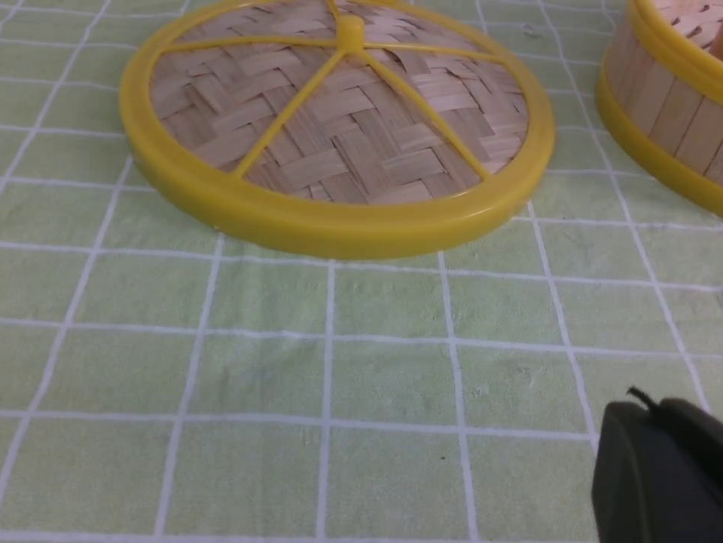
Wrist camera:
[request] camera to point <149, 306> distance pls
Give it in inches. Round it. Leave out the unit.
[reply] 10
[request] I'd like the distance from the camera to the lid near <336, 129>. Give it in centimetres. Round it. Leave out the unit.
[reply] 31
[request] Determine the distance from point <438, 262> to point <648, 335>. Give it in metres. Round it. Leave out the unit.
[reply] 0.09
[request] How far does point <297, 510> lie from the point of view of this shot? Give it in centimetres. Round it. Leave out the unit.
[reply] 21
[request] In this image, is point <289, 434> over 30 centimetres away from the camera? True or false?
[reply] false
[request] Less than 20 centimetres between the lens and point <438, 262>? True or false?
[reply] false
